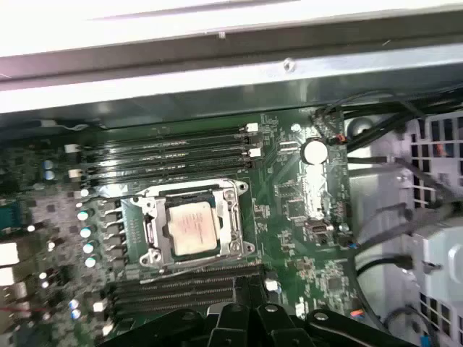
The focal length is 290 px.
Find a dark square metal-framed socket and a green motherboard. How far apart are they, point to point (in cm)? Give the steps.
Dark square metal-framed socket: pixel (189, 225), depth: about 24.8 cm
Green motherboard: pixel (289, 210), depth: about 26.1 cm
Gap in the image plane: about 9.0 cm
Depth gap = 26.1 - 24.8 = 1.3 cm
Total distance = sqrt(gap in the image plane^2 + depth gap^2) = sqrt(9.0^2 + 1.3^2) = 9.1 cm
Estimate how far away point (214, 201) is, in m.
0.252
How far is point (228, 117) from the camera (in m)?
0.243
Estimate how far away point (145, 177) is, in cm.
25.0
